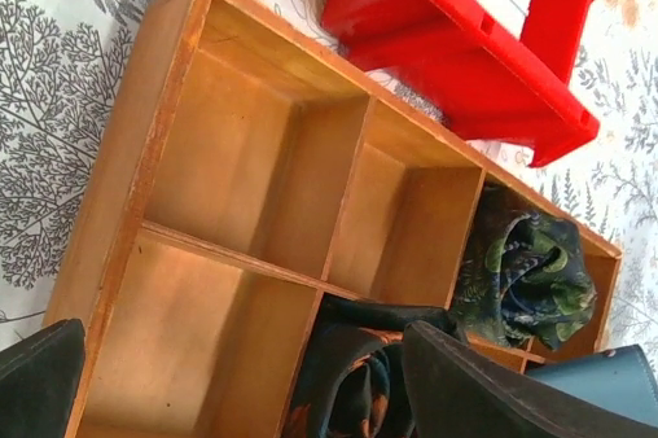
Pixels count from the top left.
> What's the horizontal direction, as seen in this image, that the red bin at column 407, row 20 should be moved to line up with the gripper?
Left.
> Is a 59 mm forward movement of the gripper going to undershoot the wooden compartment tray at column 284, row 192 with the fingertips?
Yes.
> Which side should the gripper move toward to decrease its distance from the wooden compartment tray at column 284, row 192?
Right.
